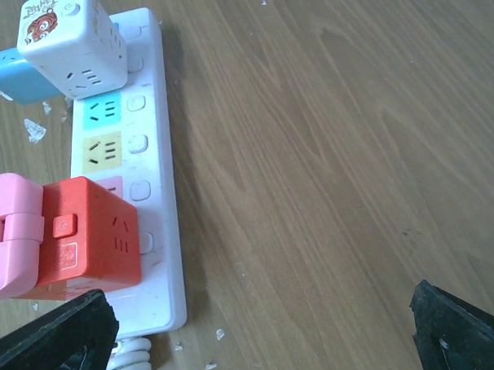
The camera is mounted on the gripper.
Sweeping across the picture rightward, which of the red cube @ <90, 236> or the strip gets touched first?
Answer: The red cube.
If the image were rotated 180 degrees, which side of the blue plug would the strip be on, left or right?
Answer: Left.
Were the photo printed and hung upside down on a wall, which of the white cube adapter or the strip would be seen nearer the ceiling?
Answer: The strip.
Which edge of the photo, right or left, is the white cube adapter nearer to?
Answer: Left.
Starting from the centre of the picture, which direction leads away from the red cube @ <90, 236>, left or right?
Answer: Right.
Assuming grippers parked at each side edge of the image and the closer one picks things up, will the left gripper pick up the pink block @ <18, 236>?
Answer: Yes.
